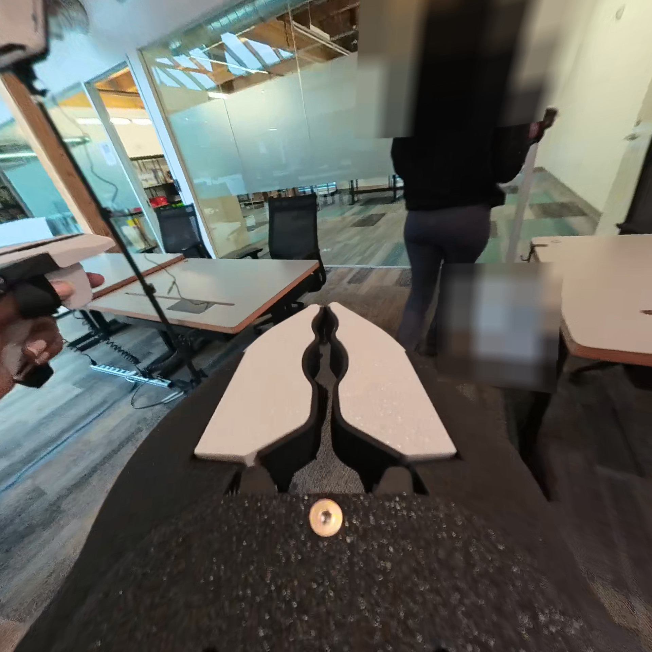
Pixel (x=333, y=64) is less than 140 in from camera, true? yes
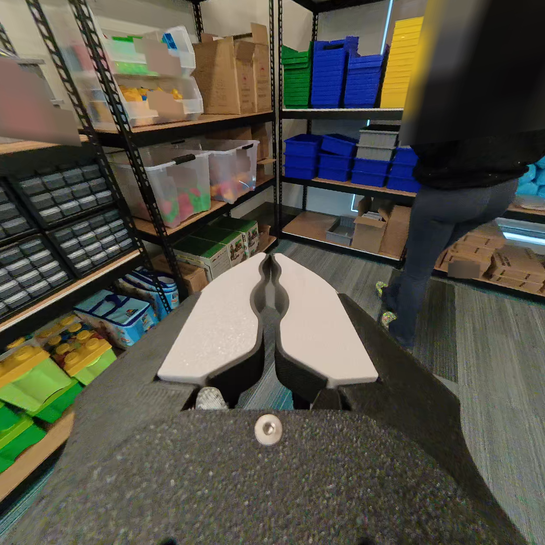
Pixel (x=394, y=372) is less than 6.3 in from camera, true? yes
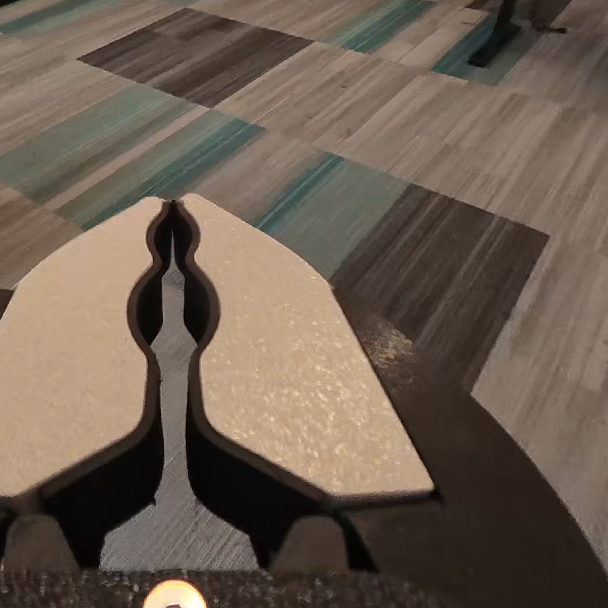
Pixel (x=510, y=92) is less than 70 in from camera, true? no
